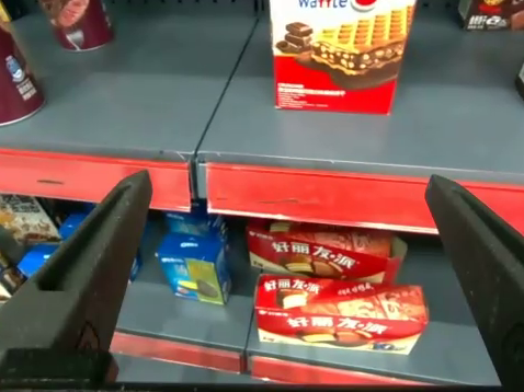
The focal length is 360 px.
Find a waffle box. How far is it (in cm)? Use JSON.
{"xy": [339, 35], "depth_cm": 27.4}
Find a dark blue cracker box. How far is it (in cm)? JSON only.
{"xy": [191, 254], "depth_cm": 57.8}
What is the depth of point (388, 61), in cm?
28.1
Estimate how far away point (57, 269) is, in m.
0.078
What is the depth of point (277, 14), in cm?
26.9
